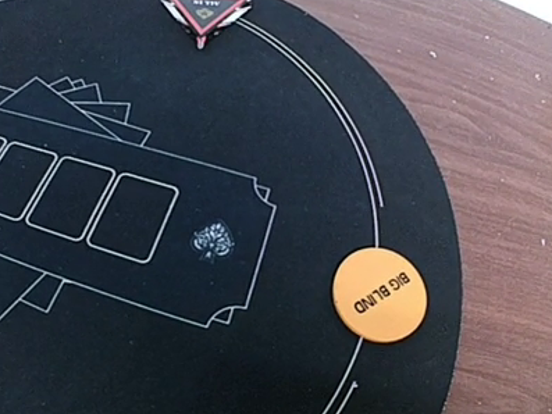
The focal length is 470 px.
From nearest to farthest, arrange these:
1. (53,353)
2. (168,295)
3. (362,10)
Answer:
(53,353), (168,295), (362,10)

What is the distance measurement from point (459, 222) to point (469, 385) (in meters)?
0.095

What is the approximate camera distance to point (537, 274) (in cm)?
25.4

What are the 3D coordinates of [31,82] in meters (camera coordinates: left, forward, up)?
(0.154, 0.264, 0.080)

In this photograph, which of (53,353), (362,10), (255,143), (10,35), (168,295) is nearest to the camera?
(53,353)

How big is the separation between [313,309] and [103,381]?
100 mm

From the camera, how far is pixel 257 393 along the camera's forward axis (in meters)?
0.190

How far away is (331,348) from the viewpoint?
0.207 m

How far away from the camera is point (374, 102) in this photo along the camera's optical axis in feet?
0.994

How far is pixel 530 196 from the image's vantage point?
0.288 metres

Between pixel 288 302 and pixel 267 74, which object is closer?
pixel 288 302

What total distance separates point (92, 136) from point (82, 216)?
0.172 ft

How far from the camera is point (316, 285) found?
223mm

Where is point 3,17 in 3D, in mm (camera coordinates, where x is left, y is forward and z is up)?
(204, 297, 147)

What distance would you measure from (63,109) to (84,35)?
0.241 ft

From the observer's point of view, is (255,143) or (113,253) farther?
(255,143)

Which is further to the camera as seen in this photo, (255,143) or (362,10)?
(362,10)

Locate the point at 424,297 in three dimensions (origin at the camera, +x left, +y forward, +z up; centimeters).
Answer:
(-7.5, 22.6, -4.5)

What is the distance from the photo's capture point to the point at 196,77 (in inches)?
11.31

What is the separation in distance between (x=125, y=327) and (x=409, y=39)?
0.306 meters

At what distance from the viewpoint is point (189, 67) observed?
292 millimetres

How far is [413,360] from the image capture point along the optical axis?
8.28 inches

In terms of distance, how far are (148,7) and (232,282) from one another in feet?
0.739
